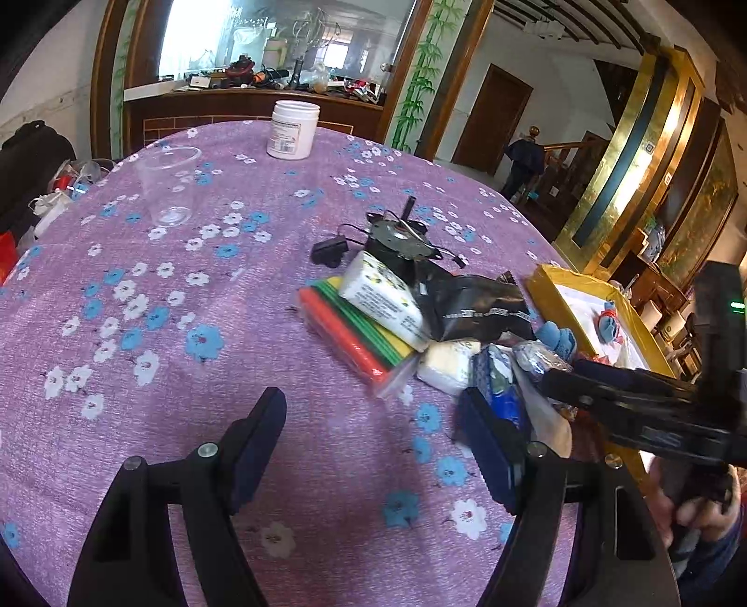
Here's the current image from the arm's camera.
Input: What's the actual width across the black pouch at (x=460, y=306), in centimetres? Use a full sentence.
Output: From the image, the width of the black pouch at (x=460, y=306) is estimated at 4.8 centimetres.
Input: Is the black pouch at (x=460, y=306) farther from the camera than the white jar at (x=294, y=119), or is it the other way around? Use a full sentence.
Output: Between the black pouch at (x=460, y=306) and the white jar at (x=294, y=119), the object deeper in the scene is the white jar.
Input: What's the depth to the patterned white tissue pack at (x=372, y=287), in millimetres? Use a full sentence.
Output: The patterned white tissue pack at (x=372, y=287) lies at roughly 181 millimetres from the camera.
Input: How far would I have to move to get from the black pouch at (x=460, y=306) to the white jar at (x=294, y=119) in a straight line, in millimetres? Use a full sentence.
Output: The black pouch at (x=460, y=306) and the white jar at (x=294, y=119) sit about 440 millimetres from each other.
